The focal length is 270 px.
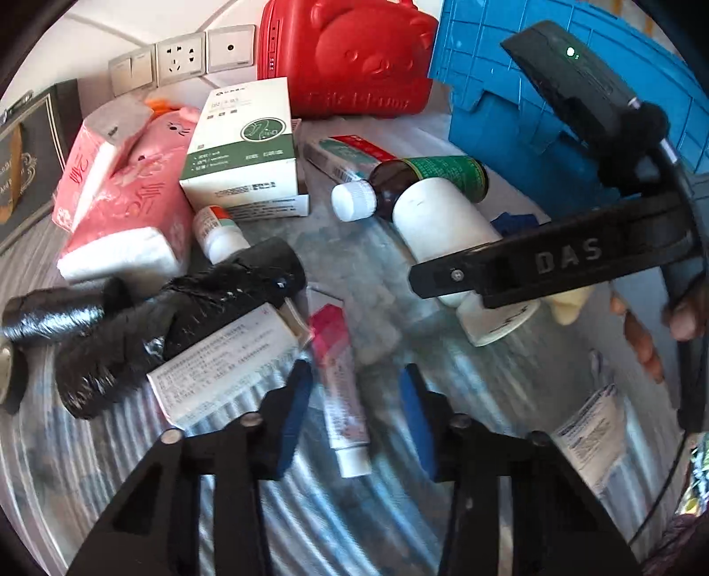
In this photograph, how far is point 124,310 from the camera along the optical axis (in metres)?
0.09

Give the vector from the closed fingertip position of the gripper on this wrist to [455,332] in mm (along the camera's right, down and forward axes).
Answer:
(57, -16, 14)

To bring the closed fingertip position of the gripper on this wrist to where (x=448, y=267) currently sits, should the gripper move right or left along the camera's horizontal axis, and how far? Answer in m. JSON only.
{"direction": "right", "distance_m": 0.040}

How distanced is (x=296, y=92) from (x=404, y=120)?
0.664 feet

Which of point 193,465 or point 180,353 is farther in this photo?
point 180,353

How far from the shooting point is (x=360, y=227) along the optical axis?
0.19m

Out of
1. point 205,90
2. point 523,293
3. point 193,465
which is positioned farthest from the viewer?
point 205,90

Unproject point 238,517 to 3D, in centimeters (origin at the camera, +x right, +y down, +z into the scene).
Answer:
(-2.5, 4.8, 4.1)

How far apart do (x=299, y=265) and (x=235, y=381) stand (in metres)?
0.06

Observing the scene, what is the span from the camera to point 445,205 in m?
0.15

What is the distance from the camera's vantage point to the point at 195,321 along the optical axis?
3.99 inches

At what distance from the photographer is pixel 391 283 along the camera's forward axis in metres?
0.16

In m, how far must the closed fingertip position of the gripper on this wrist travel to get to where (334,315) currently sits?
0.03

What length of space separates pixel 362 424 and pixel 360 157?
0.22 meters

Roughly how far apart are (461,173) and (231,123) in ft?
0.57

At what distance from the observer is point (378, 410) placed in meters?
0.11

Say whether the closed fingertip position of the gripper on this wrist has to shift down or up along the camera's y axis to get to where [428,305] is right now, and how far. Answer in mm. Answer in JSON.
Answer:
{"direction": "up", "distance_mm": 31}

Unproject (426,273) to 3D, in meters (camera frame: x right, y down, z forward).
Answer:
(0.032, -0.012, 0.118)

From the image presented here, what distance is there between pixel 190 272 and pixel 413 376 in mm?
132

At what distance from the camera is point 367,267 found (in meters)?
0.17

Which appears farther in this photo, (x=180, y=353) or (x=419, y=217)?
(x=419, y=217)

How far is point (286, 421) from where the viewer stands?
0.255 feet

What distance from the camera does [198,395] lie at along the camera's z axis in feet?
0.30

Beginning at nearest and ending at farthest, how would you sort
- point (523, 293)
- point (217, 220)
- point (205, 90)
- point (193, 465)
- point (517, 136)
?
point (193, 465), point (523, 293), point (217, 220), point (517, 136), point (205, 90)

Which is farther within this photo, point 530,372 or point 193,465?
point 530,372

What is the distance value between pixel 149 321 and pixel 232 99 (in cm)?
18.2

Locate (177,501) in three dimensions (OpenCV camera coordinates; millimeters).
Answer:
(-44, 50, 42)
